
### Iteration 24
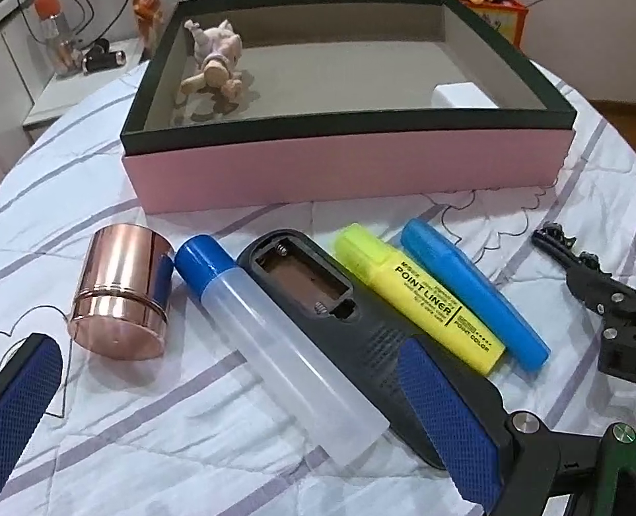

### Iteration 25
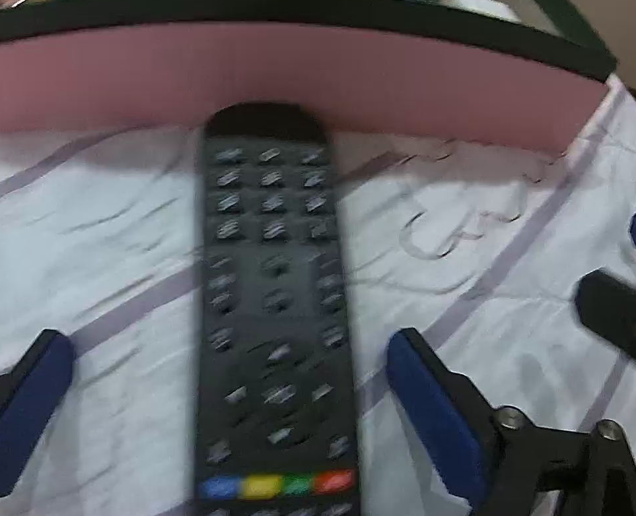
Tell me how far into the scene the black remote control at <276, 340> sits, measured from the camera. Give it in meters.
~0.103 meters
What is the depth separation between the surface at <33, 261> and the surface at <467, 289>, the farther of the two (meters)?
~0.024 meters
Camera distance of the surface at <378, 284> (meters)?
~0.127 meters
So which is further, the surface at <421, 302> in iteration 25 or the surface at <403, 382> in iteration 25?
The surface at <421, 302> in iteration 25
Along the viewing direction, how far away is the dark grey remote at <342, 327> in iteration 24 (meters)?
~0.178 meters
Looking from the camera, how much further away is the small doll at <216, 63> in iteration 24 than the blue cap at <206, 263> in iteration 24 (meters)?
~0.083 meters
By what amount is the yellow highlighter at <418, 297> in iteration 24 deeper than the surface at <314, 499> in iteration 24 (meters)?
~0.046 meters
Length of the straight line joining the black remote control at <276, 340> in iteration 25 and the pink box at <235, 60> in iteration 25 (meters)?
~0.089 meters
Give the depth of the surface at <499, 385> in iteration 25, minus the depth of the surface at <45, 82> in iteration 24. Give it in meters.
-0.764 meters
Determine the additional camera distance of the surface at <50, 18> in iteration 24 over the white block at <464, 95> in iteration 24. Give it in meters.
~0.476 meters
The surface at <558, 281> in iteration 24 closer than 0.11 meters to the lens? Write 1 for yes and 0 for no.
0
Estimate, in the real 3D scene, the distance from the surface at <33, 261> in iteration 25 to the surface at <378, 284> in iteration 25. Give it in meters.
~0.111 meters
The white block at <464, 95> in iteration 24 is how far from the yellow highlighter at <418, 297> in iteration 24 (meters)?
~0.166 meters
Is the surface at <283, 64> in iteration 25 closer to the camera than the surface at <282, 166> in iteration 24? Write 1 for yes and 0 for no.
1
